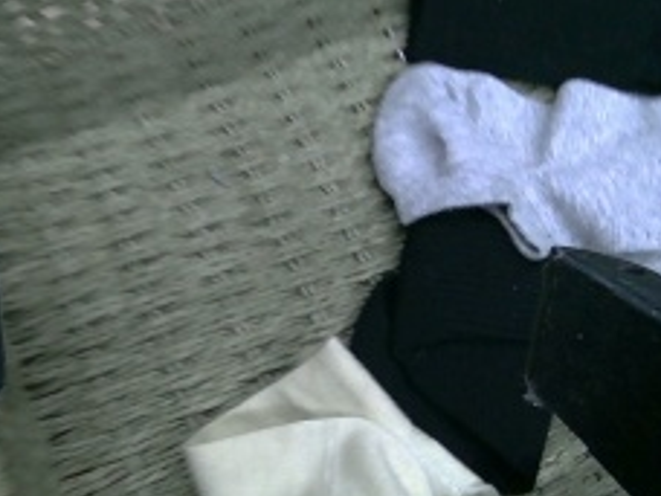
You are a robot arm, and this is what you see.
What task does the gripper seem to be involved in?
It seems to be picking up or sorting pieces of clothing.

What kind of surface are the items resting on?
A woven, wicker-like surface

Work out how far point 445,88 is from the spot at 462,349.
~0.098 m

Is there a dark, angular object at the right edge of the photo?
Yes, a dark, angular object juts in from the right edge.

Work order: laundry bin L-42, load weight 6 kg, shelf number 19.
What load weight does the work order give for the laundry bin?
The work order gives a load weight of 6 kg.

